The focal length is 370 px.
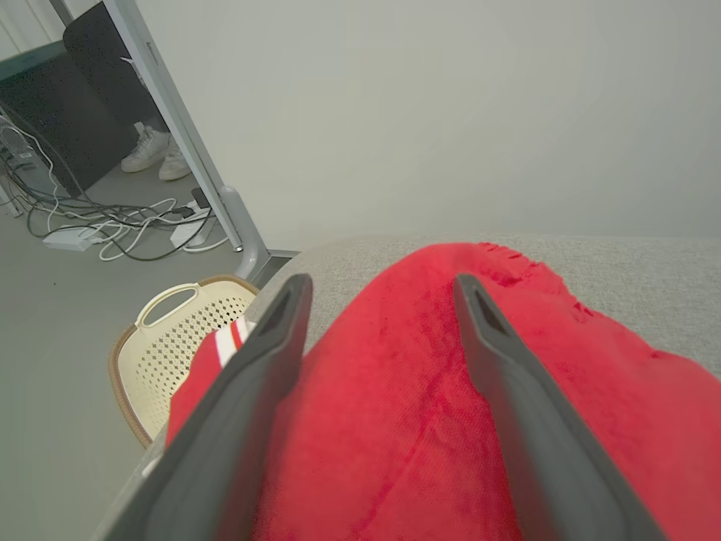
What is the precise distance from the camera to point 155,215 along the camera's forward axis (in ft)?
4.072

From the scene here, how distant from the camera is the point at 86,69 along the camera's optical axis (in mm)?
1331

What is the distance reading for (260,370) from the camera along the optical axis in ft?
0.242

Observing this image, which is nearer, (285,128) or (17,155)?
(285,128)

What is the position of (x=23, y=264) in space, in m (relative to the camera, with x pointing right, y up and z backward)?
(-1.090, 0.019, -1.244)

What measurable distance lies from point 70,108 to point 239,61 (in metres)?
1.273

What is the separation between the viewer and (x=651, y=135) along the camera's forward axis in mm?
416

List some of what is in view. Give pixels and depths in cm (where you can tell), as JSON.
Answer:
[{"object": "metal leg", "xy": [214, 196]}, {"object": "cream perforated basket", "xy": [168, 346], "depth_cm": 68.4}, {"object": "red cloth", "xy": [401, 406]}]

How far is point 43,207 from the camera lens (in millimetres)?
1477

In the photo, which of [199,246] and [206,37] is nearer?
[206,37]

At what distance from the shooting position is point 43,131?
136.0cm

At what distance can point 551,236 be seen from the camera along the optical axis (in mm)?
297

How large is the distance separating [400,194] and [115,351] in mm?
524

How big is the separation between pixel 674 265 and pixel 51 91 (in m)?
1.839

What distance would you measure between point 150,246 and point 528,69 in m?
1.092

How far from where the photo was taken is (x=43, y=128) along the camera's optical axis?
1357mm

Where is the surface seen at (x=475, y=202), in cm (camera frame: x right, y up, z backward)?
(18.3, 10.8, -56.9)

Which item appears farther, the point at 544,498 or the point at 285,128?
the point at 285,128
